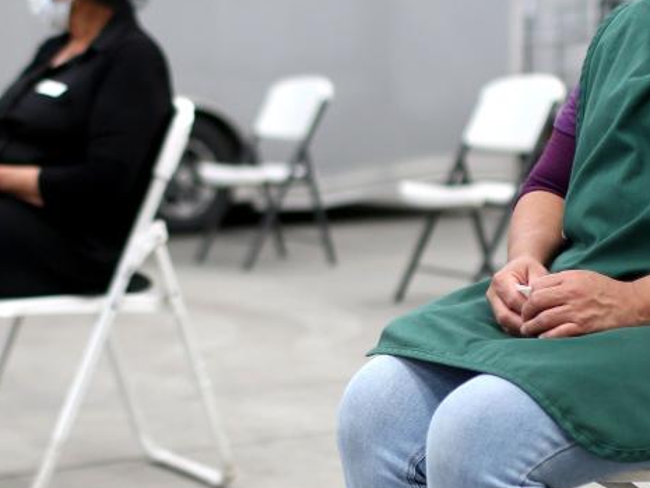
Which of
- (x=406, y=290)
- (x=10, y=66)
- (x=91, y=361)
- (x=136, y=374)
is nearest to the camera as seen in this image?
(x=91, y=361)

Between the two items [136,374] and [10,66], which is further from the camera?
[10,66]

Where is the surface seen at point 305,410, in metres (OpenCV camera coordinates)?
(-0.05, 0.43, 4.00)

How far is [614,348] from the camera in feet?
5.20

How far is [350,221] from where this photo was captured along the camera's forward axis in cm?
918

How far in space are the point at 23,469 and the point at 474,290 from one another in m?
1.86

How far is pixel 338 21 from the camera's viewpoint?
27.4 feet

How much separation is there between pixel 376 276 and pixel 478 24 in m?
2.77

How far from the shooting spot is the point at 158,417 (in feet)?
13.0

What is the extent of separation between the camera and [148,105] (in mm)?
3060

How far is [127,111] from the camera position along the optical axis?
3030 millimetres

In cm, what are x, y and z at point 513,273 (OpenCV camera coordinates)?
(22, 3, 178)

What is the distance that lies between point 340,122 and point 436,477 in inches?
271

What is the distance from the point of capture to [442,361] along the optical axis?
1.67 meters

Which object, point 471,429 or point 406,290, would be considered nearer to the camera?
point 471,429

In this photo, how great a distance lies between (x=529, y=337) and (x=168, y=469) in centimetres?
191

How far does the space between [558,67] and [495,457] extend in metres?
13.2

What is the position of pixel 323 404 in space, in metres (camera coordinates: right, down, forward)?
(0.00, 0.42, 4.06)

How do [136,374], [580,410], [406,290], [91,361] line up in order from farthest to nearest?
[406,290] > [136,374] > [91,361] > [580,410]

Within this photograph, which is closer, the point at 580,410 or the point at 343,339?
the point at 580,410

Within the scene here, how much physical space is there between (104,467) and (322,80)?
3.96m

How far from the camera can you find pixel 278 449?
11.8 feet

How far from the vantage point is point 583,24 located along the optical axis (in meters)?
14.6
